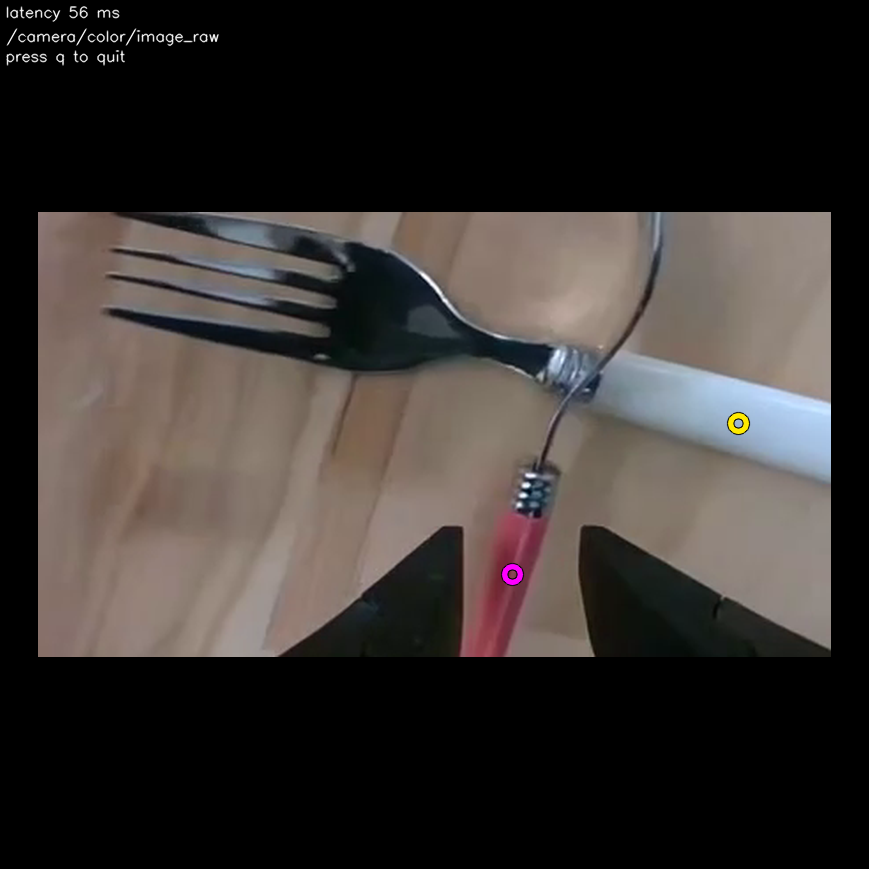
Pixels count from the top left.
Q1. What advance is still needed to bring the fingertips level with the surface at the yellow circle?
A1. 27mm.

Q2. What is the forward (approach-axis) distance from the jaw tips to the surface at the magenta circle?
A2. 17mm.

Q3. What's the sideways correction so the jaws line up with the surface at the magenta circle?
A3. Left: 2mm.

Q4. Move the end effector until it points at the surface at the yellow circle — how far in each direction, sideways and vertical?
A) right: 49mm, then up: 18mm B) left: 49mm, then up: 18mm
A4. A) right: 49mm, then up: 18mm

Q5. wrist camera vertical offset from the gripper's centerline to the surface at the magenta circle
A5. Down: 16mm.

